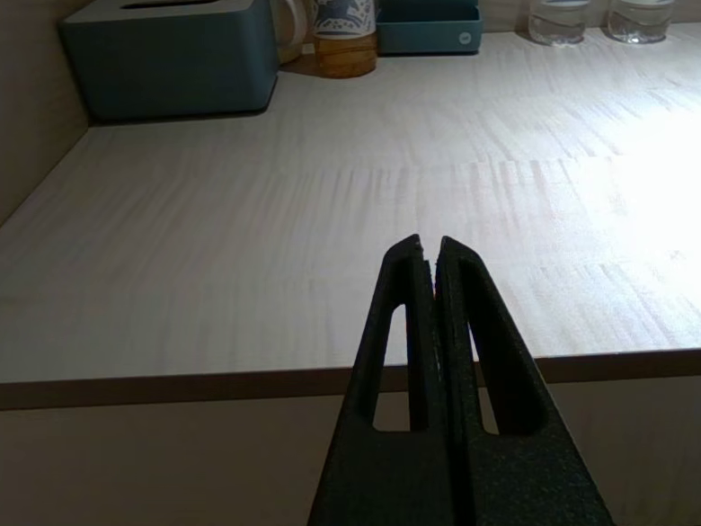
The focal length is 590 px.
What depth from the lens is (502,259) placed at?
34.1cm

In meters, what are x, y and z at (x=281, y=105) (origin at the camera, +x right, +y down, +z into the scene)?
(-0.064, -0.148, 0.557)

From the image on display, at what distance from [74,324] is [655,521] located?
0.373 m

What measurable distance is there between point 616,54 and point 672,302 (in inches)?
16.15

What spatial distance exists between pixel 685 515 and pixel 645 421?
0.357ft

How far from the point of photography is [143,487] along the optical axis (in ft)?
1.096

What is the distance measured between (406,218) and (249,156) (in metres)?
0.162

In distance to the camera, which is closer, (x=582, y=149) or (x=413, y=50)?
(x=582, y=149)

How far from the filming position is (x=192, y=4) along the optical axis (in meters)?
0.517

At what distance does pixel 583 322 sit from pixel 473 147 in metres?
0.208

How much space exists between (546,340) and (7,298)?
1.006 feet

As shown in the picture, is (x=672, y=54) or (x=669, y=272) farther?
(x=672, y=54)

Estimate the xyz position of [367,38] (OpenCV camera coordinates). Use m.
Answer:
(0.017, -0.225, 0.589)

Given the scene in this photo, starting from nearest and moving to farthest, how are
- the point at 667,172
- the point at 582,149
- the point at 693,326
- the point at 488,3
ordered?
the point at 693,326 → the point at 667,172 → the point at 582,149 → the point at 488,3

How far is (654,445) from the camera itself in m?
0.311

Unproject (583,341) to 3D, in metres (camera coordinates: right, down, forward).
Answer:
(0.116, 0.039, 0.283)

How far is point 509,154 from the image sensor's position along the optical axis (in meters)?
0.445

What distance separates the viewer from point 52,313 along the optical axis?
13.20 inches

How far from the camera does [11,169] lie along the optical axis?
1.418ft

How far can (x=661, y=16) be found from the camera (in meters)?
0.621

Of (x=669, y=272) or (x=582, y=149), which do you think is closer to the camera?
(x=669, y=272)

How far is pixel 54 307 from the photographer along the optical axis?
340 mm

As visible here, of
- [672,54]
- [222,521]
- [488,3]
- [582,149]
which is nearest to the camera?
[222,521]
